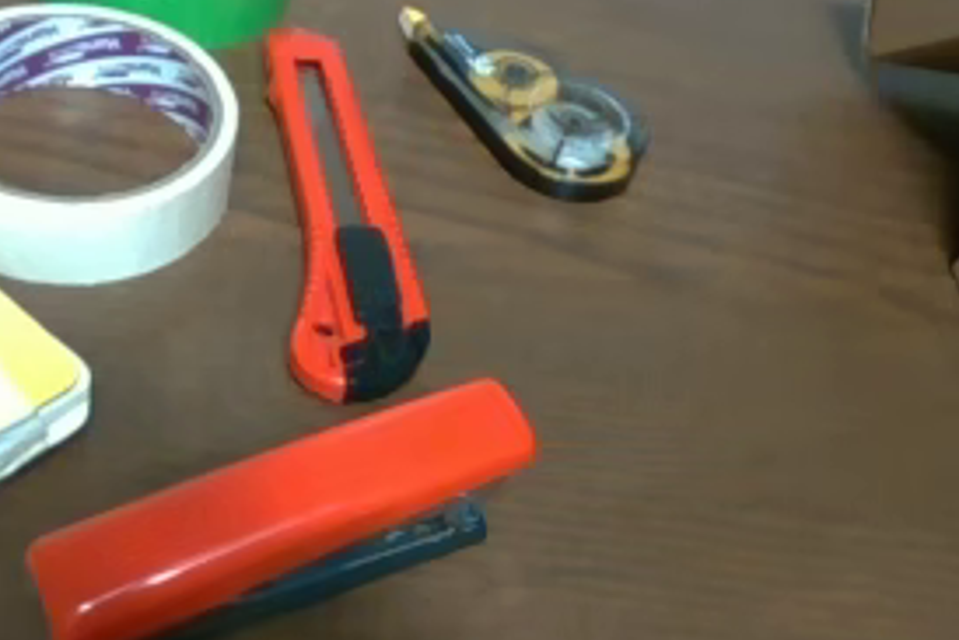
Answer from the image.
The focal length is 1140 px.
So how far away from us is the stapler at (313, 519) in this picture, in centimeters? Its depth is about 23 centimeters.
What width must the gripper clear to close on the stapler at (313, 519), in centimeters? I'd estimate 3 centimeters.
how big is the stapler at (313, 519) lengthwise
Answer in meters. I make the stapler at (313, 519) about 0.11 meters.
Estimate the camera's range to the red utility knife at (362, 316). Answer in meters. The red utility knife at (362, 316) sits about 0.28 meters away.
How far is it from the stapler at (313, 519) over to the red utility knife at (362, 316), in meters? ~0.07 meters
